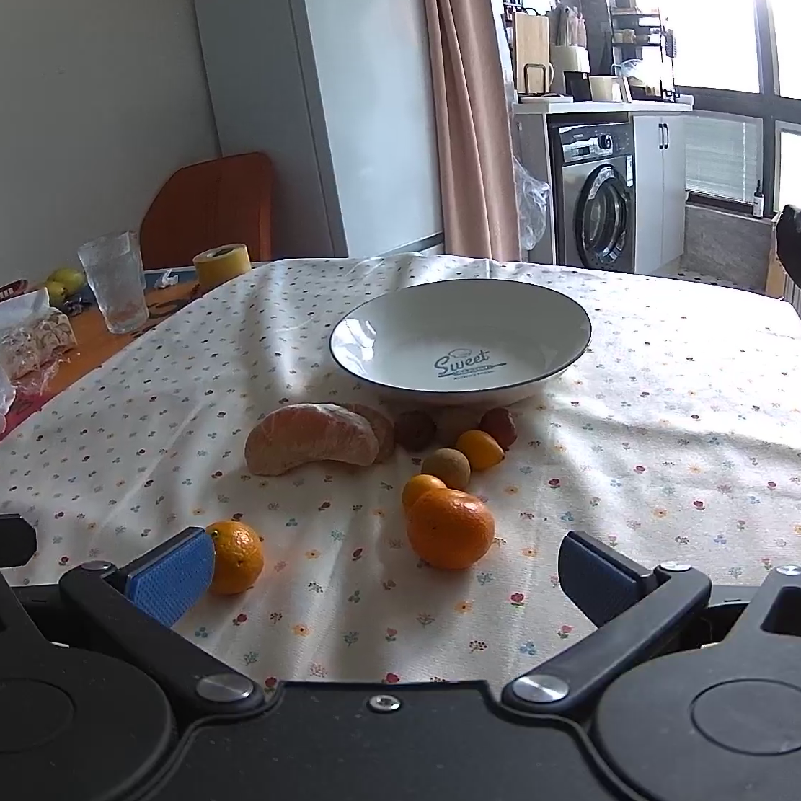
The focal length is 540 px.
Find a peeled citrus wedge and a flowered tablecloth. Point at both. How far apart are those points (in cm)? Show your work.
Peeled citrus wedge: pixel (312, 438), depth ≈ 34.1 cm
Flowered tablecloth: pixel (693, 433), depth ≈ 31.7 cm
Difference in the image plane ≈ 25.3 cm
Depth difference = 34.1 - 31.7 = 2.4 cm
Total distance = sqrt(difference in the image plane^2 + depth difference^2) = sqrt(25.3^2 + 2.4^2) = 25.4 cm
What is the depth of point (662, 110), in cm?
197.7
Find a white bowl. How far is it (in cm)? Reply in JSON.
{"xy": [368, 332], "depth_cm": 46.0}
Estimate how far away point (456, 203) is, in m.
1.362
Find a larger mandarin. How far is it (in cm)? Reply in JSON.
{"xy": [451, 528], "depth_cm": 24.9}
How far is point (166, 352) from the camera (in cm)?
54.9
